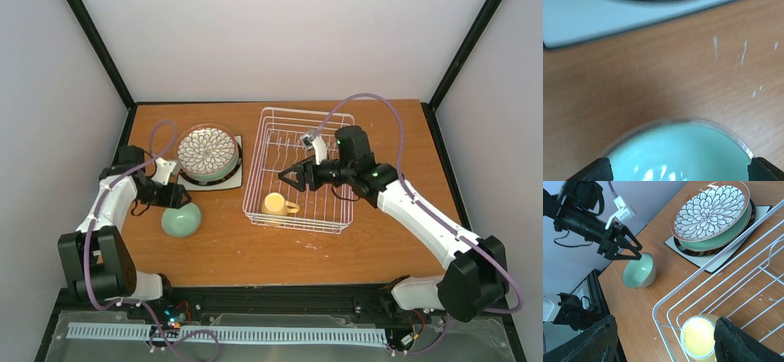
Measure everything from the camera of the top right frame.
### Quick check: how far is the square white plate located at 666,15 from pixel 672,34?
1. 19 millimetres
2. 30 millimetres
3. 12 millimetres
2. 30 millimetres

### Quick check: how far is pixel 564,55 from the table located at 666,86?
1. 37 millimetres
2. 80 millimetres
2. 80 millimetres

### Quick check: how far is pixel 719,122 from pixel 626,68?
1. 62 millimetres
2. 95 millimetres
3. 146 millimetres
2. 95 millimetres

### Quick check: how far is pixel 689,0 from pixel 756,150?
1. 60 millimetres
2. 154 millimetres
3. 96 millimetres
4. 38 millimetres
2. 154 millimetres

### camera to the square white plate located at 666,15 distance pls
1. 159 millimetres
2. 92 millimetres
1. 159 millimetres

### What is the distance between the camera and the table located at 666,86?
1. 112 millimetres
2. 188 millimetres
2. 188 millimetres

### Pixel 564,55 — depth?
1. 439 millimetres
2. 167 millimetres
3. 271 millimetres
2. 167 millimetres

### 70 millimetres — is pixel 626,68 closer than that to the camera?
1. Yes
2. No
2. No

